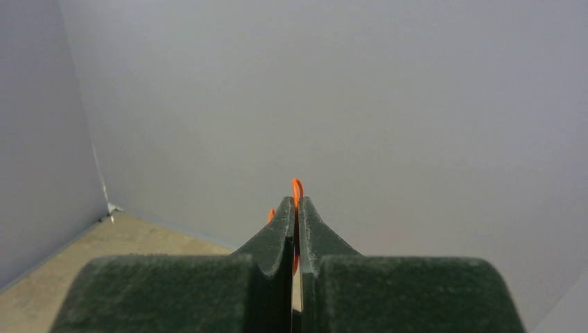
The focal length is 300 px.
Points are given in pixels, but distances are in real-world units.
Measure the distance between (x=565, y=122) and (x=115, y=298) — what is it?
641 millimetres

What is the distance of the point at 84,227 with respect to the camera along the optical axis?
2.876 feet

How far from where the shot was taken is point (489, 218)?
23.18 inches

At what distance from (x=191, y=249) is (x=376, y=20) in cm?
70.7

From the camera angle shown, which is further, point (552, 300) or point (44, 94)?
point (44, 94)

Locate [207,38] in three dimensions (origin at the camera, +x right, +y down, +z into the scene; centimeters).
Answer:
(-18.1, -26.1, 58.8)

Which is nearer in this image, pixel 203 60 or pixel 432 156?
pixel 432 156

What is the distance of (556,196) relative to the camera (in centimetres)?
53.5

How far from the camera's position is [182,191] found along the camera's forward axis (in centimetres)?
81.0

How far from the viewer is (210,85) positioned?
63.4 centimetres

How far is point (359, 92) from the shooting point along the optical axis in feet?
1.803

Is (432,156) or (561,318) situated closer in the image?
(432,156)

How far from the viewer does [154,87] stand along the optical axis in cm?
68.1

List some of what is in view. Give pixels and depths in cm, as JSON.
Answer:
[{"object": "grey wall", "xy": [416, 104], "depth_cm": 53.0}]

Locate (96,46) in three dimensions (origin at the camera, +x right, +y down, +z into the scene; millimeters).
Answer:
(-462, -283, 677)

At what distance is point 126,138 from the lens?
0.783m

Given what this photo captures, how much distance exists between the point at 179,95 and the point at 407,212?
0.560m

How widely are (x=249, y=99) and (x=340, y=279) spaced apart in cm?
62.0
